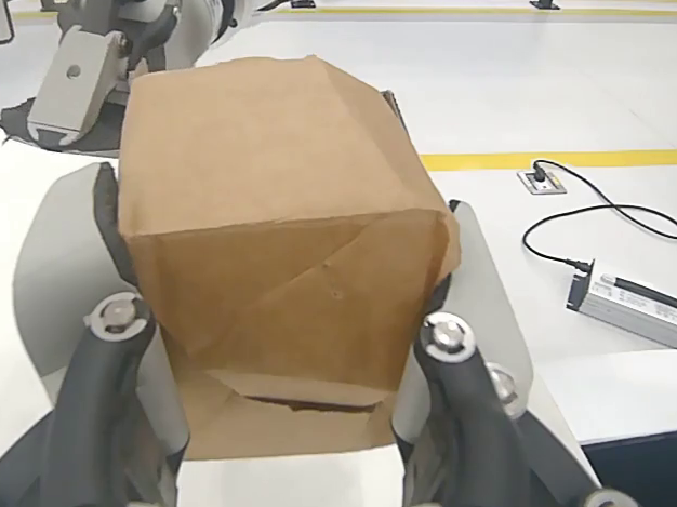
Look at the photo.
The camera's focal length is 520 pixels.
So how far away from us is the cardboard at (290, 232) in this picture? around 10.0 cm
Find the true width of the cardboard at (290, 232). around 6.2 cm
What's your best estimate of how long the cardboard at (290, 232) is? around 10.1 cm
